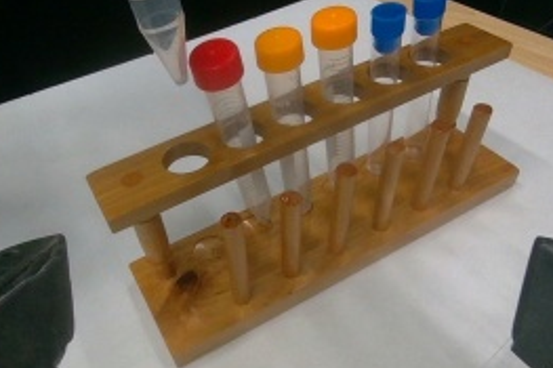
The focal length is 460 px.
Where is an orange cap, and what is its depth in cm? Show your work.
Pixel: (333, 22)
Opposite edges: (312, 28), (356, 28)
Size in the image = 356 - 312 = 44 px
True size ≈ 1.9 cm
Distance from the camera = focal length × true size / size in the image = 460 × 1.9 / 44 = 19.9 cm
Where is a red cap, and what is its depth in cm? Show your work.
Pixel: (217, 64)
Opposite edges: (208, 40), (224, 88)
Size in the image = √((224 - 208)² + (88 - 40)²) = 51 px
True size ≈ 2.0 cm
Distance from the camera = focal length × true size / size in the image = 460 × 2.0 / 51 = 18.0 cm
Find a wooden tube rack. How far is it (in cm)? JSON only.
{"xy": [213, 295], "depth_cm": 24.3}
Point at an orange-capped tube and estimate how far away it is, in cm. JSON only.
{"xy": [278, 43], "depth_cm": 19.3}
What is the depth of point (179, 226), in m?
0.301
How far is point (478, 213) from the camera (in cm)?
28.4
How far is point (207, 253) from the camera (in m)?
0.263
